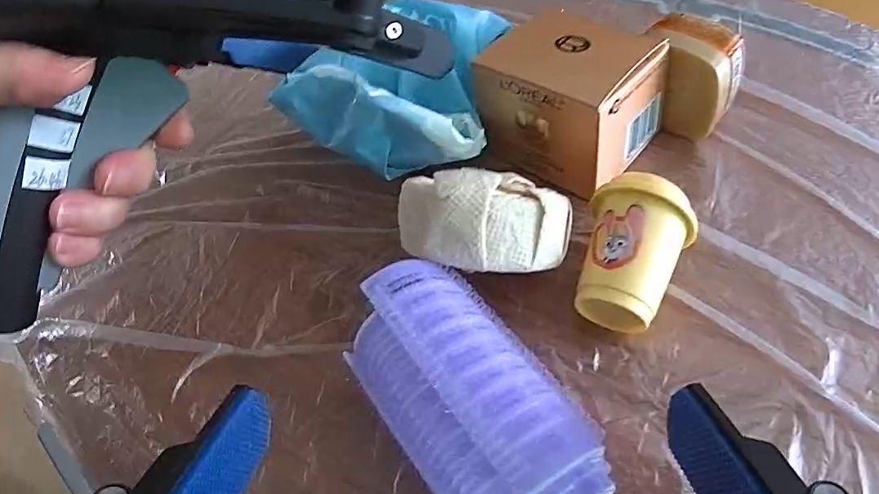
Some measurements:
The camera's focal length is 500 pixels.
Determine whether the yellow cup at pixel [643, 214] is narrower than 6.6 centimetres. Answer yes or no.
yes

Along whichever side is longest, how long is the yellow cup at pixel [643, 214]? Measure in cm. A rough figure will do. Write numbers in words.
five centimetres

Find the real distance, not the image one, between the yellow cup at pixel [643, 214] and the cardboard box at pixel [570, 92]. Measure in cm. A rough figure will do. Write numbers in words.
five centimetres

